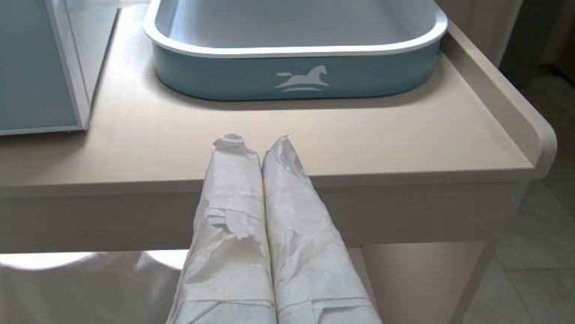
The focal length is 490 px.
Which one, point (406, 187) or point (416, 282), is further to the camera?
point (416, 282)

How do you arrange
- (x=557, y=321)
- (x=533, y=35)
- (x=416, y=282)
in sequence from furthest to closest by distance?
(x=533, y=35) → (x=557, y=321) → (x=416, y=282)

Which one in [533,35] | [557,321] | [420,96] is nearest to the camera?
[420,96]

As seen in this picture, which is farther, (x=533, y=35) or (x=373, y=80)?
(x=533, y=35)

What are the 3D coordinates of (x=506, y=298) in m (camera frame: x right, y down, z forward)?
(0.616, 0.392, 1.464)

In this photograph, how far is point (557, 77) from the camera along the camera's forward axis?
241.7 cm

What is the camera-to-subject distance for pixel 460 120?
527mm

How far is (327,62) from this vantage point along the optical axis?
20.68 inches

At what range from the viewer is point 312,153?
1.547ft

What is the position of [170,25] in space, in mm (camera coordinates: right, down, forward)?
(-160, -184, 661)

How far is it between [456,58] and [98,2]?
42.5 cm

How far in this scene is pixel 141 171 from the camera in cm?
43.7

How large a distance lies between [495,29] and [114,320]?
991mm

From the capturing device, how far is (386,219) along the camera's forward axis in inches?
19.39

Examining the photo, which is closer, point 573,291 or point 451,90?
point 451,90

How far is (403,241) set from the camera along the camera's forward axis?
1.702 feet

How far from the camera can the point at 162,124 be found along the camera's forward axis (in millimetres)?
497

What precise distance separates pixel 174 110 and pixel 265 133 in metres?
0.105

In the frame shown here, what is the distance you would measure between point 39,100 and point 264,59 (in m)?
0.226

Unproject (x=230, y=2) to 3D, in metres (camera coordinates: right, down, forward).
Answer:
(-0.090, -0.244, 0.768)

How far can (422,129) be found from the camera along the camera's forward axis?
51.0 cm

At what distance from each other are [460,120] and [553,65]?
2.294 meters

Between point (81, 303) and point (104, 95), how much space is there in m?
0.338
